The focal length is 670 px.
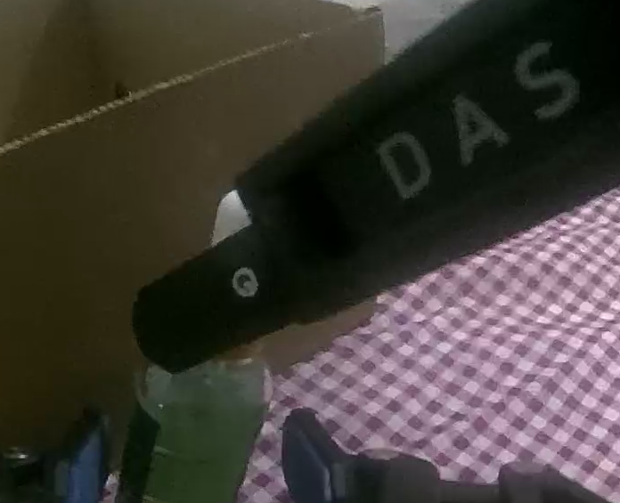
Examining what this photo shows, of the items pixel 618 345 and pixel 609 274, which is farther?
pixel 609 274

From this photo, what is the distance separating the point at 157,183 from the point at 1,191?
4.3 centimetres

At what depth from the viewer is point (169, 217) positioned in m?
0.18

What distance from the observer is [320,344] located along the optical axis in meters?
0.26

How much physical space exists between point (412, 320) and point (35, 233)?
16.6 centimetres

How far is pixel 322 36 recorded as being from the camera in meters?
0.19

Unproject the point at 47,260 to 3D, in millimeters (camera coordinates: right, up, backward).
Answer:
(-66, -2, -160)

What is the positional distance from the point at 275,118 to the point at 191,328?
10.1cm

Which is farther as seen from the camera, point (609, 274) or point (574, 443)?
point (609, 274)

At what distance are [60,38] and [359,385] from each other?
0.25 m

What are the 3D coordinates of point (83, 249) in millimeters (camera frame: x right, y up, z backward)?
(-58, 1, -166)

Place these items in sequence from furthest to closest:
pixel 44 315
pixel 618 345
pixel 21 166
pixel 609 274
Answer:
1. pixel 609 274
2. pixel 618 345
3. pixel 44 315
4. pixel 21 166

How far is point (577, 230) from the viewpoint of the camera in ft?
1.06

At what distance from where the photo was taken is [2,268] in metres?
0.15

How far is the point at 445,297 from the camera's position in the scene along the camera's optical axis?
0.28 m

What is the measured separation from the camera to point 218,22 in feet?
0.86

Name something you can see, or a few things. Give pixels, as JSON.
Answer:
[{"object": "green glass dropper bottle", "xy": [193, 462]}]

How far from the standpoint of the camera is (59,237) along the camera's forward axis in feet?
0.52
